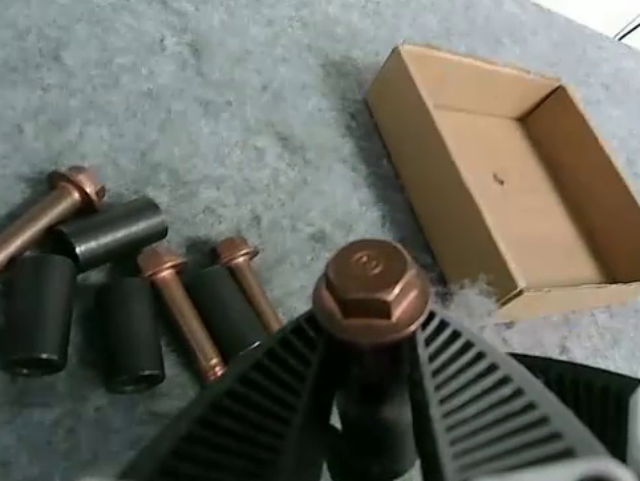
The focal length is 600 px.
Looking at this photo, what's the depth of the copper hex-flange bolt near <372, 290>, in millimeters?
104 millimeters
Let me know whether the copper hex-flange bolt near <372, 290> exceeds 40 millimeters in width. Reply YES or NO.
NO
